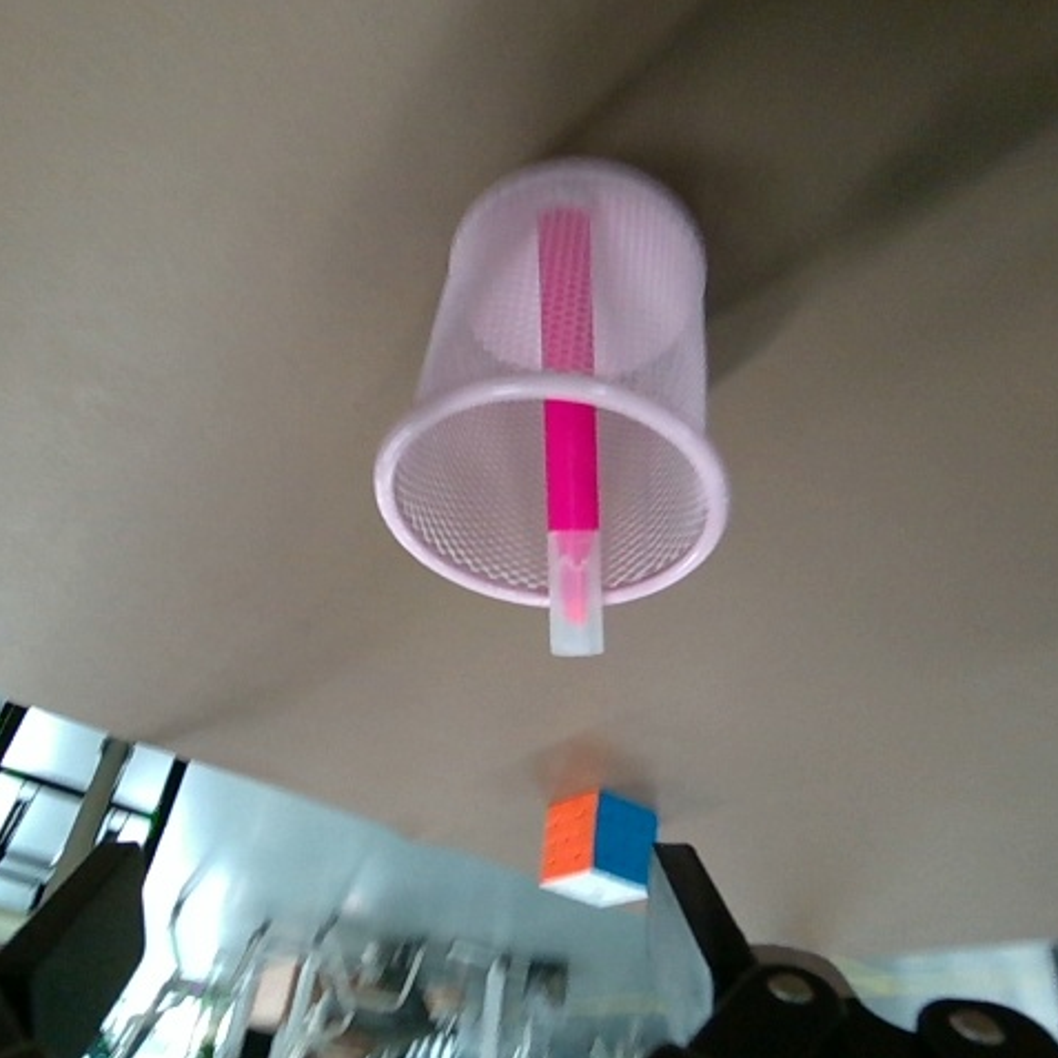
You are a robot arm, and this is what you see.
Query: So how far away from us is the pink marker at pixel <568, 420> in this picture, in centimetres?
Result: approximately 22.9 centimetres
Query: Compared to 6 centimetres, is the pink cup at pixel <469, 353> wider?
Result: yes
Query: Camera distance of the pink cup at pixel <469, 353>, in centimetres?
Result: approximately 20.1 centimetres
